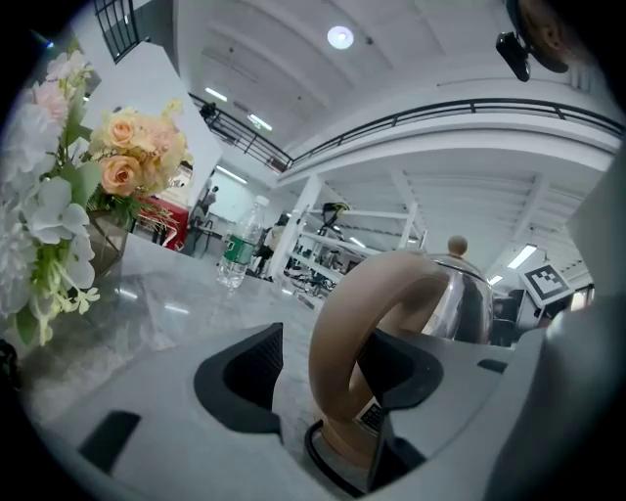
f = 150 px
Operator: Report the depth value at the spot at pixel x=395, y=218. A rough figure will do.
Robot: 138 cm
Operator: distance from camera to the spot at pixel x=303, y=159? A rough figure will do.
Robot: 437 cm
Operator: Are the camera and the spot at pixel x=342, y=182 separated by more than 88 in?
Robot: Yes
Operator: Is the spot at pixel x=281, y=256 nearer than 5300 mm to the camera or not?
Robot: Yes
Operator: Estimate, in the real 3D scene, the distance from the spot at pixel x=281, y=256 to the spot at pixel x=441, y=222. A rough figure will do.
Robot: 339 cm
